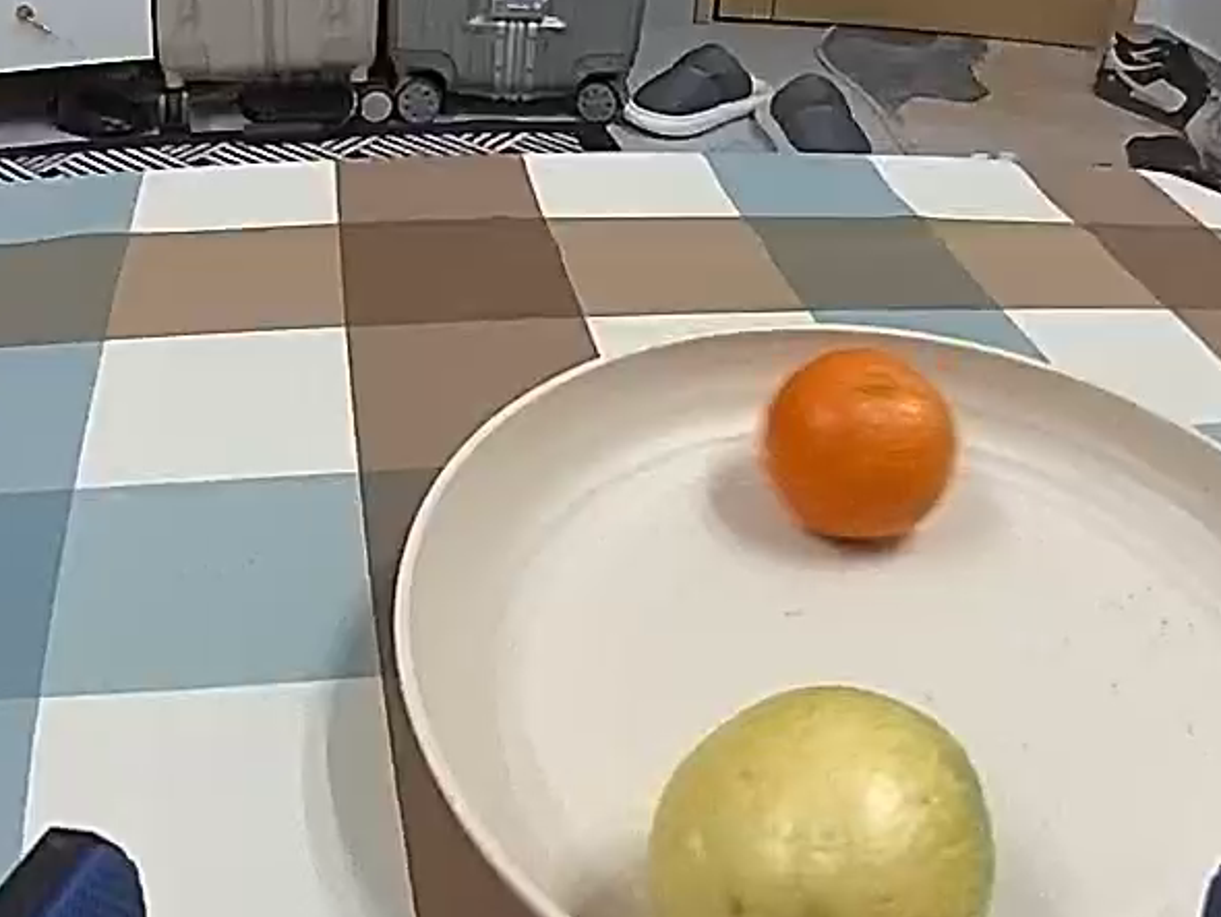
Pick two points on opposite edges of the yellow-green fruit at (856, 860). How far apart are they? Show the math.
Physical size ~ 5.6 cm
Opposite edges: (650, 860), (992, 860)
Size in the image = 992 - 650 = 342 px
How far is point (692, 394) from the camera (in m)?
0.347
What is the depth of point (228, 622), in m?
0.287
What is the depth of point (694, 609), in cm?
30.2
